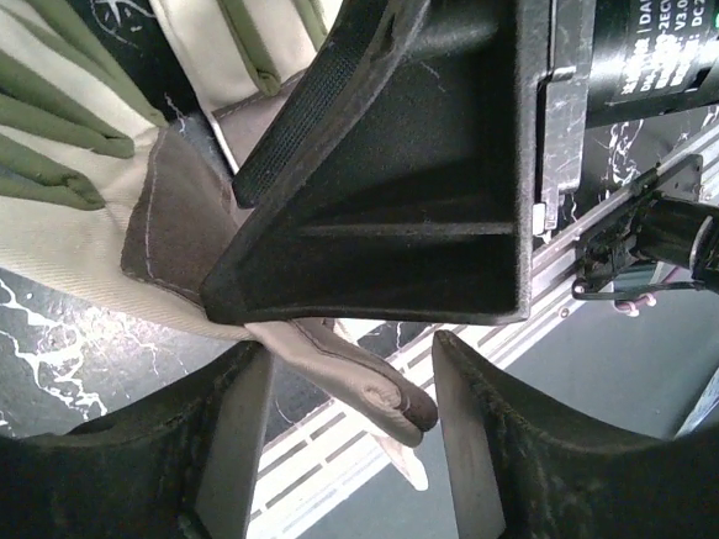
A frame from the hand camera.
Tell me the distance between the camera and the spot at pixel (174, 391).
~0.09 meters
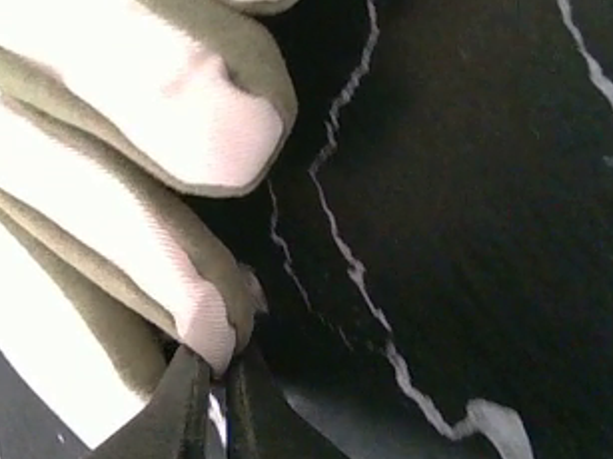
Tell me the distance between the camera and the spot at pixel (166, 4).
~0.11 meters
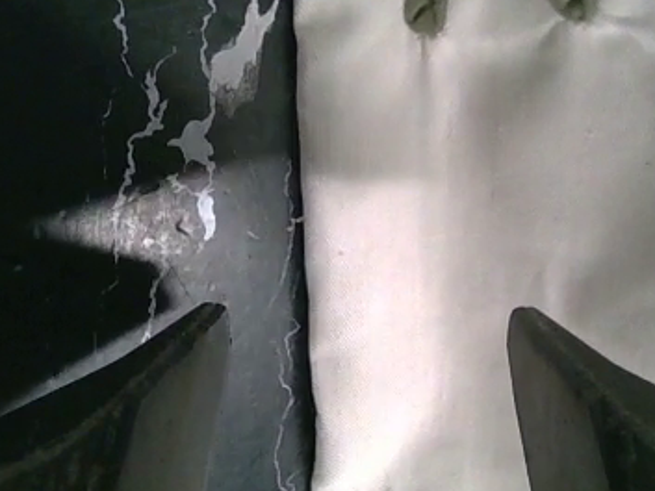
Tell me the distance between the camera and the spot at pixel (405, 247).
~0.18 meters
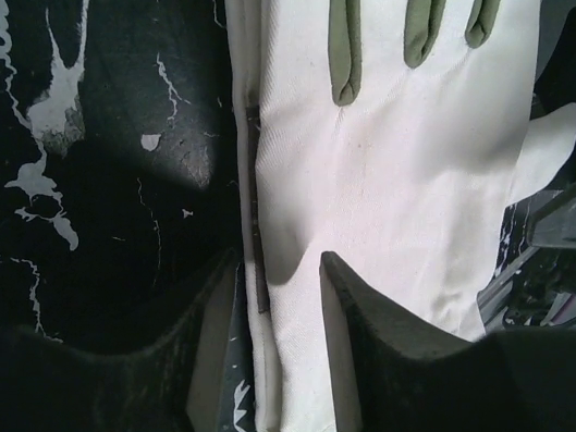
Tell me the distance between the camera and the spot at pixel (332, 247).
~0.17 meters
